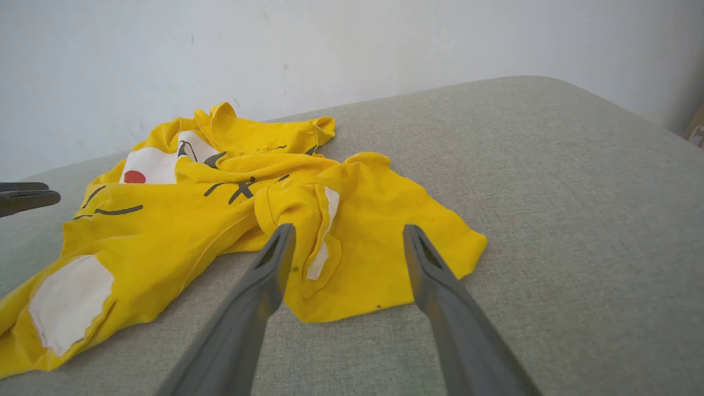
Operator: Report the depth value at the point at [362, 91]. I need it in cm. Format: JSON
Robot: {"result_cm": 55.2}
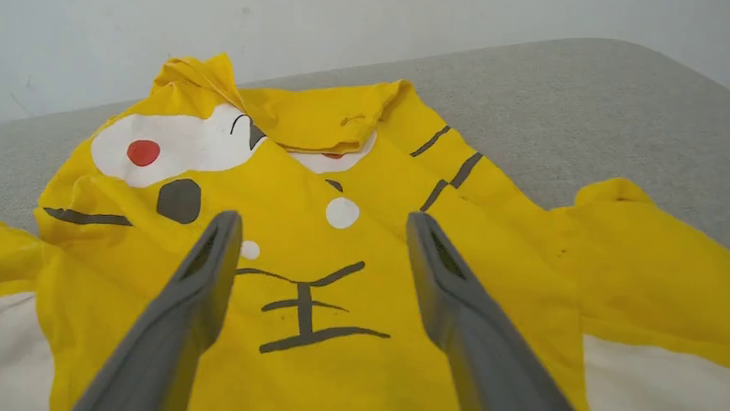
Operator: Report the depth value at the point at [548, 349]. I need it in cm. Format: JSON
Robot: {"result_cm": 16.7}
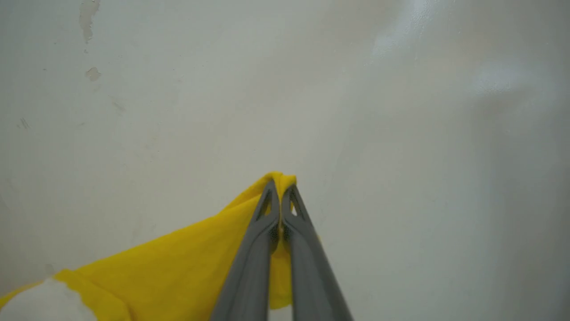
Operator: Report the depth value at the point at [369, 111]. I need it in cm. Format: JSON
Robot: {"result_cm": 32.1}
